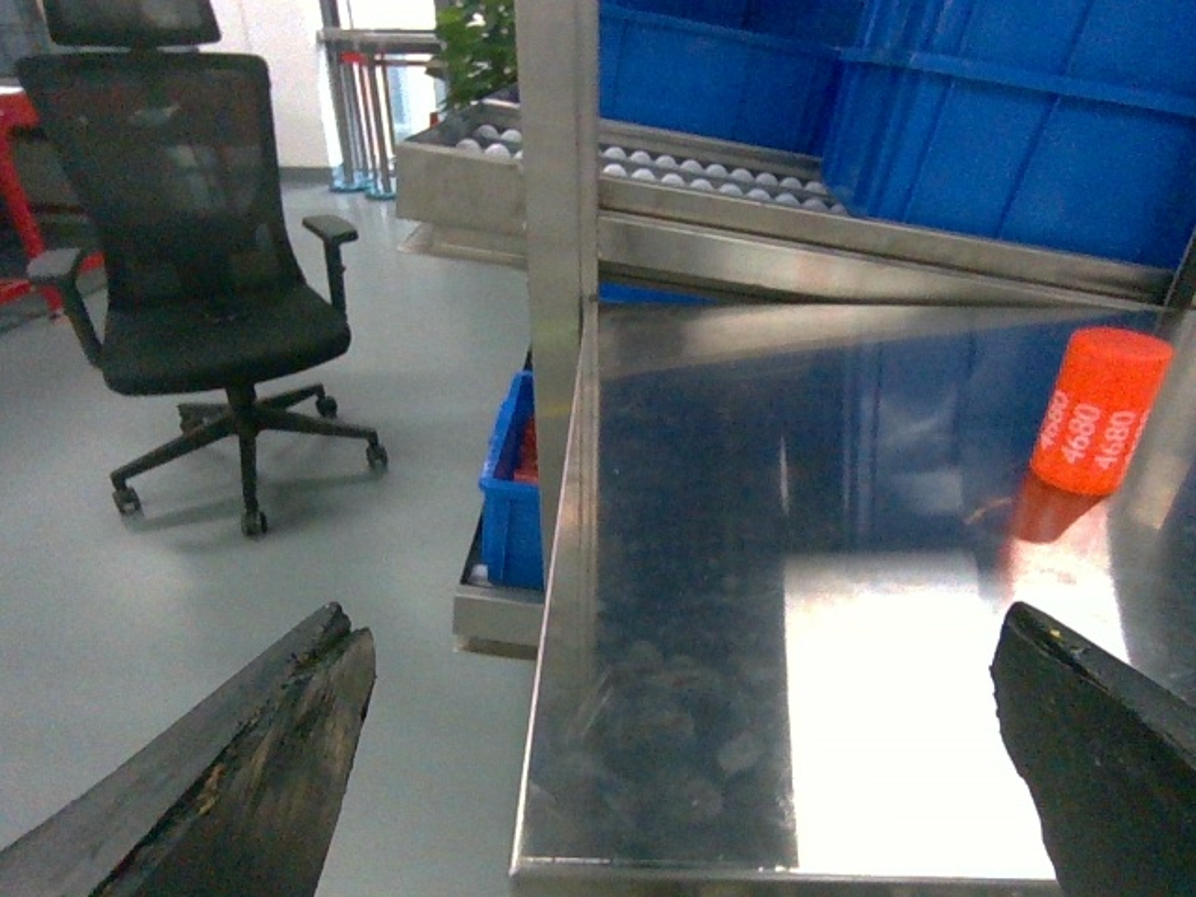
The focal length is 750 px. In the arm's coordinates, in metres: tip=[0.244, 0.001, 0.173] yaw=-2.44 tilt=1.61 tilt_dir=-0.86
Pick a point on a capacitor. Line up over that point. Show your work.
Capacitor: at (1099, 410)
Where the gripper would land: below the image
Offset right in the image ≈ 0.254 m
Offset up in the image ≈ 0.291 m
Image right, in the arm's axes = (cos(yaw), sin(yaw)) = (cos(-2.44), sin(-2.44)) = (-0.764, -0.645)
Image up, in the arm's axes = (-sin(yaw), cos(yaw)) = (0.645, -0.764)
Move = offset right × image right + offset up × image up = 0.254 × (-0.764, -0.645) + 0.291 × (0.645, -0.764) = (-0.006, -0.386) m
Target = tip + move = (0.244, 0.001) + (-0.006, -0.386) = (0.238, -0.385) m
Distance to move = √((-0.006)² + (-0.386)²) = 0.386 m
Lined up to begin with (within 0.02 m)? 0.386 ≥ 0.02, so no
